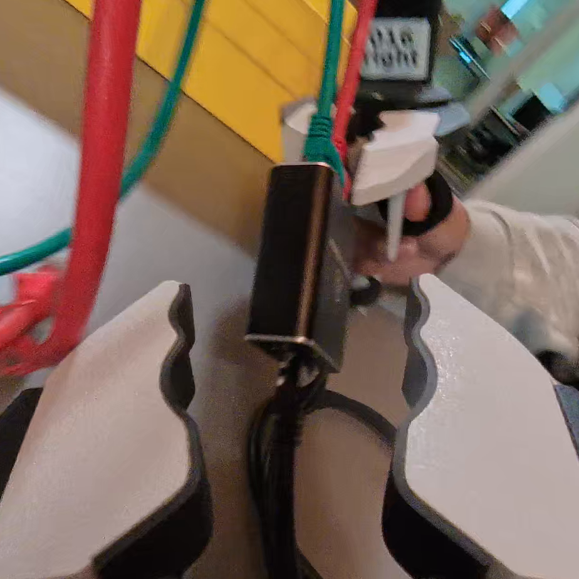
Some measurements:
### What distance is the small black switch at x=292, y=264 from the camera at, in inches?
6.1 in, roughly.

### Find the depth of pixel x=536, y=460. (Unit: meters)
Somewhere near 0.074 m.

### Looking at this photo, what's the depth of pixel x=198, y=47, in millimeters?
I'd say 356 mm.

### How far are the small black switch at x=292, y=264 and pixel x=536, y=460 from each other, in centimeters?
Best guess: 9.5 cm.

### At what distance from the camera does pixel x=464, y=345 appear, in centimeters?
Somewhere near 10.0 cm.

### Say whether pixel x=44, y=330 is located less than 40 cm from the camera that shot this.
yes

